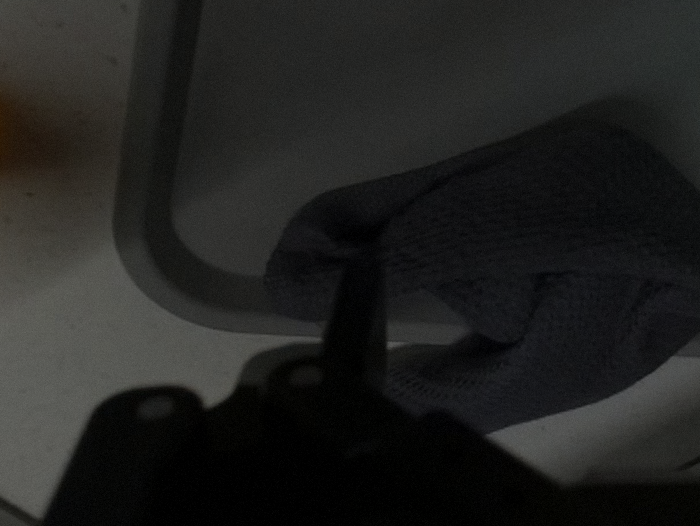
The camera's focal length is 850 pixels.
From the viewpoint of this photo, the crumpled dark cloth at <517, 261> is 30.6 cm away.
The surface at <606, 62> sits 33.1 cm from the camera.
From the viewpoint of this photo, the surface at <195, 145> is 33.1 cm away.
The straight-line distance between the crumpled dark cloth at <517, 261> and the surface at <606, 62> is 9.5 cm.
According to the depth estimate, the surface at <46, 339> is 38.5 cm from the camera.
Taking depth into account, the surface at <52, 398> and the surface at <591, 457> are 29.9 cm apart.
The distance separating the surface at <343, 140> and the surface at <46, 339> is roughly 15.6 cm.
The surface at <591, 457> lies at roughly 50.7 cm from the camera.
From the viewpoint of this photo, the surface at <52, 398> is 40.7 cm away.
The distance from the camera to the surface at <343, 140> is 33.9 cm.
